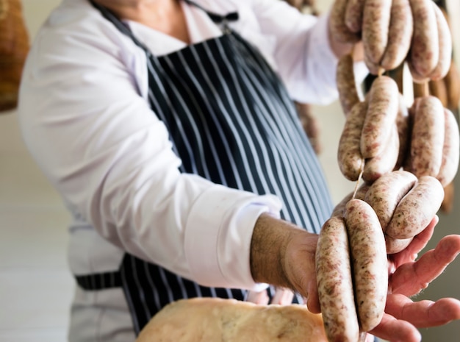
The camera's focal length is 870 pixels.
Tell me the width of the sausage link at (367, 262) in the real world.
=> 1.2 inches.
How far off is the white shirt cuff at (225, 237) from whoever took this picture?
=> 39.0 inches.
Please, the length of the sausage link at (367, 262)?
=> 4.4 inches.
How long would a straight line from the sausage link at (367, 262) to the white shirt cuff at (225, 237) be?
=> 10.3 inches.
